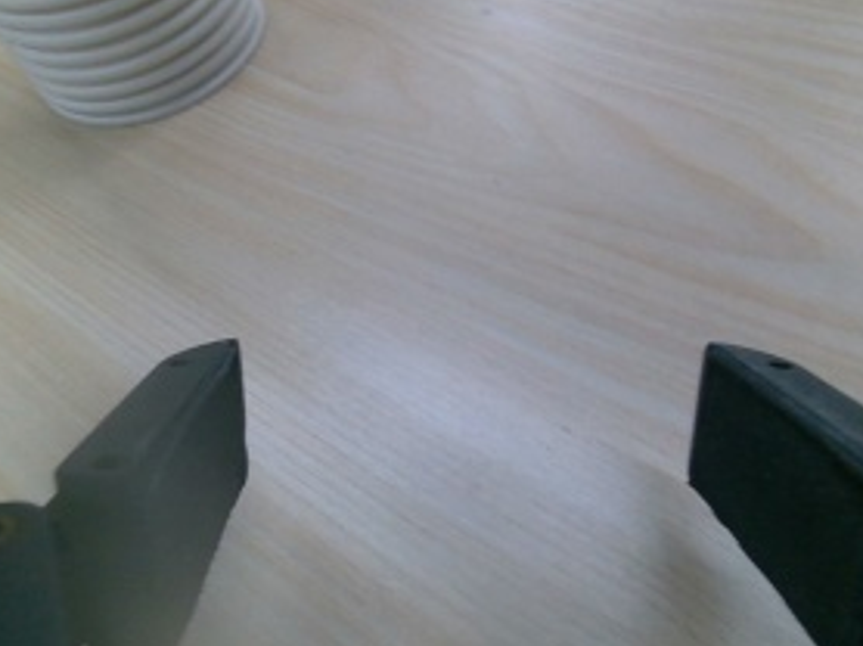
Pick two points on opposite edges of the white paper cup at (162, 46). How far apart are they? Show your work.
Actual span ≈ 6.7 cm
Opposite edges: (4, 46), (256, 46)
Span in the image = 256 − 4 = 252 px
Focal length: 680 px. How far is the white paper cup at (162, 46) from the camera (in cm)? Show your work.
Distance = focal length × actual span ÷ span in the image = 680 × 6.7 ÷ 252 = 18.1 cm
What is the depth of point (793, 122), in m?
0.158
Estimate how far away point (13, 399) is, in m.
0.152
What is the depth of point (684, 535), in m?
0.117
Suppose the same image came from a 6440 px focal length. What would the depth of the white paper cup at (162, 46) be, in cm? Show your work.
Distance = focal length × actual span ÷ span in the image = 6440 × 6.7 ÷ 252 = 171.2 cm
